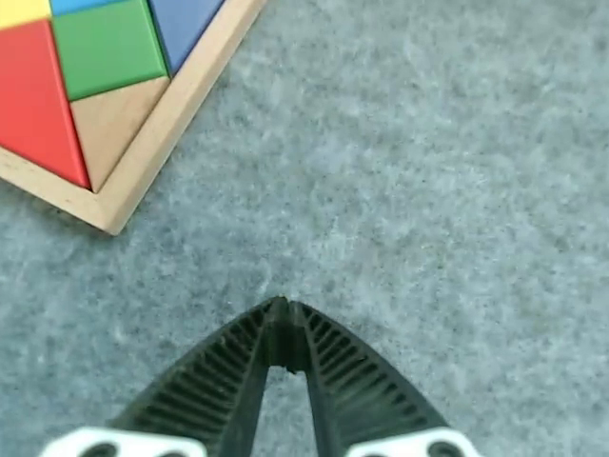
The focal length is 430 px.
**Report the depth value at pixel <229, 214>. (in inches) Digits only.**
5.9

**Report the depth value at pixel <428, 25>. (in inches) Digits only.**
6.7

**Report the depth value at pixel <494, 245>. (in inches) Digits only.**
5.9

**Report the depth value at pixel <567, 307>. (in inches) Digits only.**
5.7

